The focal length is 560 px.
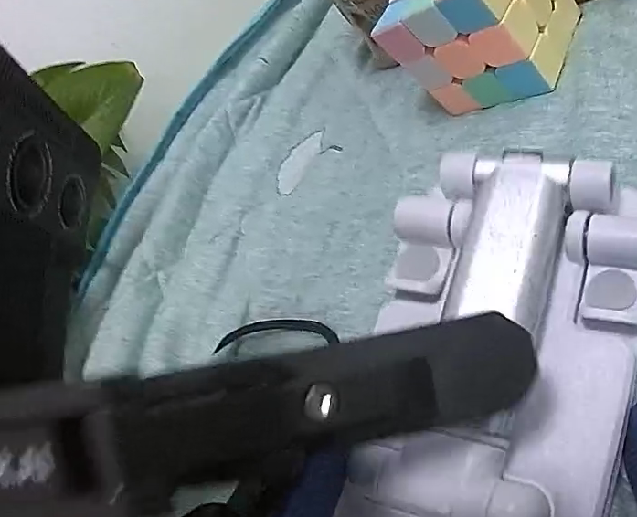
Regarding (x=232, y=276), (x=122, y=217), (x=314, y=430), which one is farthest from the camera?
(x=122, y=217)

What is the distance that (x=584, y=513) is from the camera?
0.320ft

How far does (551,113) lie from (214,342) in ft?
0.671

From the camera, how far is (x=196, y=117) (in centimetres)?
51.1

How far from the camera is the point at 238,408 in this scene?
0.291 ft

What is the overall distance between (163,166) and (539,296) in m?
0.425

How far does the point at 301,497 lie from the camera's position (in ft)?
0.310

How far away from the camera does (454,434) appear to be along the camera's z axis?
115 millimetres

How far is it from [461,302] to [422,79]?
13.9cm

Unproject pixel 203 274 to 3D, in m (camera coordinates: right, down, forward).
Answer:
(-0.076, 0.010, 0.362)

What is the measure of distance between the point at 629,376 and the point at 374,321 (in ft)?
0.351

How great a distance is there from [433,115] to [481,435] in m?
0.174

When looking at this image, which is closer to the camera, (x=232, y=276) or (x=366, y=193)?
(x=366, y=193)

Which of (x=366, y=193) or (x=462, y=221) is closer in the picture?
(x=462, y=221)

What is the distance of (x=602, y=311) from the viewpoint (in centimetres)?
11.2

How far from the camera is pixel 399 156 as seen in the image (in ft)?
0.832

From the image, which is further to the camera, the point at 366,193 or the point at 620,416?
the point at 366,193

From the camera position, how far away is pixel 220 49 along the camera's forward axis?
0.878 metres

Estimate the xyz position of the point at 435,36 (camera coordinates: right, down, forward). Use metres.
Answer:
(0.041, -0.085, 0.201)

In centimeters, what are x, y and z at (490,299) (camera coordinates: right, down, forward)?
(3.6, 0.9, 11.5)

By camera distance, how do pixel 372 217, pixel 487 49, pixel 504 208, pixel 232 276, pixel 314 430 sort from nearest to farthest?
pixel 314 430, pixel 504 208, pixel 487 49, pixel 372 217, pixel 232 276

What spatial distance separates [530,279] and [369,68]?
0.261 meters

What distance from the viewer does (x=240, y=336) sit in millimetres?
272
